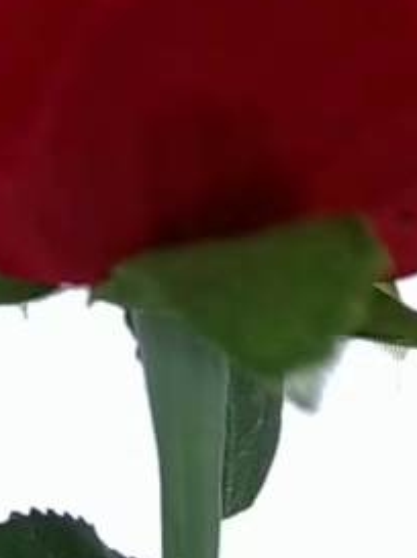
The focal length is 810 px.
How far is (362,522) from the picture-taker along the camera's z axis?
1.143 feet

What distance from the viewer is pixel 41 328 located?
30.2 centimetres

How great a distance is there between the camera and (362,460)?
34.6 centimetres

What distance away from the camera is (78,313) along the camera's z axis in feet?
1.003

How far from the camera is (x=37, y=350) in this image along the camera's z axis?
0.302 metres

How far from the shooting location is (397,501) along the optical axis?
35.2 cm

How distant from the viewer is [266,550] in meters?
0.337

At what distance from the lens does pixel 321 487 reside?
1.121ft
